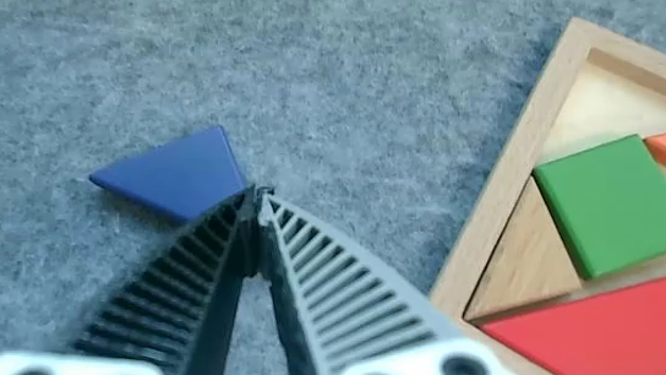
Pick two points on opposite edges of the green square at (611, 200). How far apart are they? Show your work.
True span ≈ 3.6 cm
Edges: (592, 147), (633, 263)
Apparent span = √((633 − 592)² + (263 − 147)²) = 123 px
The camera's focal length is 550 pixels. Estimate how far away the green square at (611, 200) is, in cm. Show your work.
Depth = focal length × true span ÷ apparent span = 550 × 3.6 ÷ 123 = 16.1 cm
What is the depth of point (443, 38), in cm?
20.4
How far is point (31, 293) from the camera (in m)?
0.177
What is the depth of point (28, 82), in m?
0.210
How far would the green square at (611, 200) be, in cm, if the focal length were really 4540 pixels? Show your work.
Depth = focal length × true span ÷ apparent span = 4540 × 3.6 ÷ 123 = 132.9 cm
